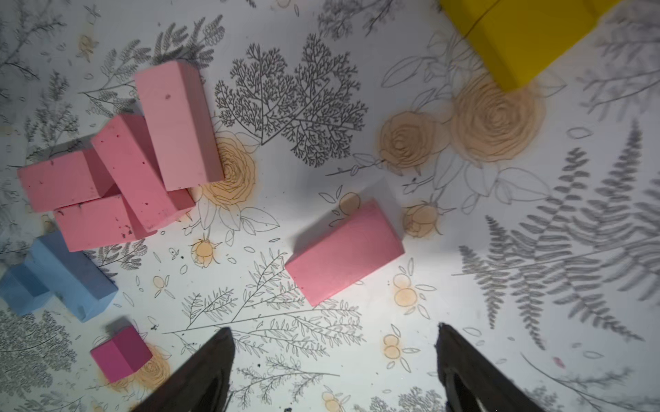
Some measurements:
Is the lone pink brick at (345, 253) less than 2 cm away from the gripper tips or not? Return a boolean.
False
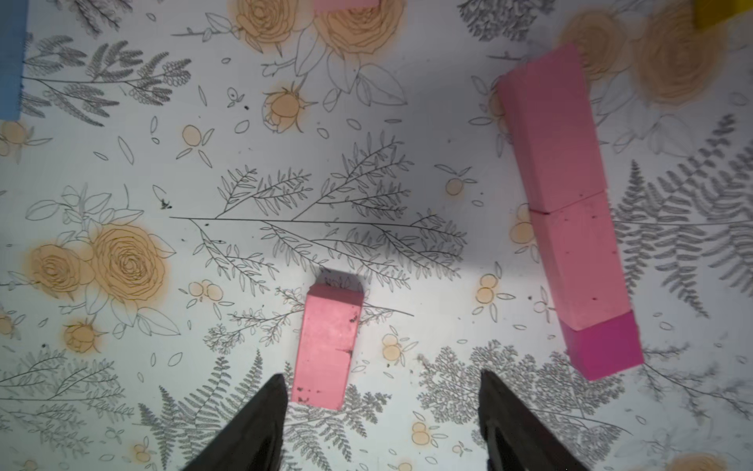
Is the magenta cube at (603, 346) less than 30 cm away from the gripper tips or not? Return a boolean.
True
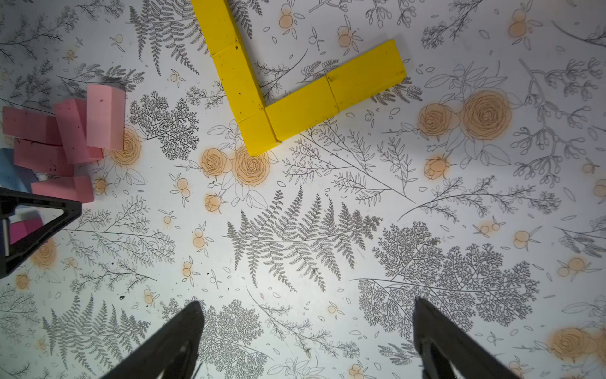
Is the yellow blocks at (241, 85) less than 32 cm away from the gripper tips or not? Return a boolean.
True
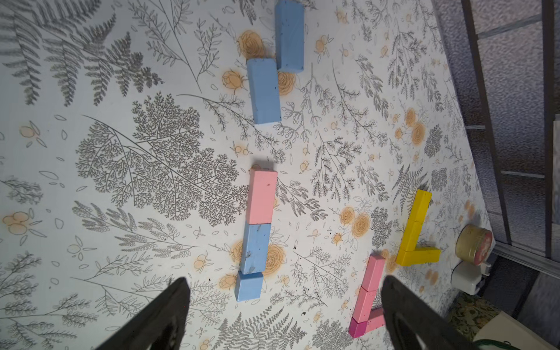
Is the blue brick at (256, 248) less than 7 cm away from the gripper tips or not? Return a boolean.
False
